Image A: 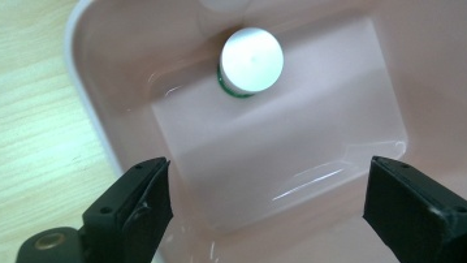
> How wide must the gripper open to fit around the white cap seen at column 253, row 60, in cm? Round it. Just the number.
4
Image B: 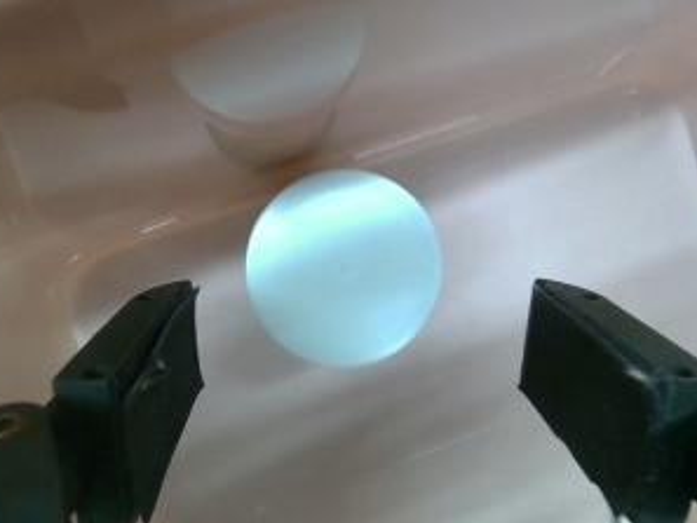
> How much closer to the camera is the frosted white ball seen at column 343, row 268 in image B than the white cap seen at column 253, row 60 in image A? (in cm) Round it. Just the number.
8
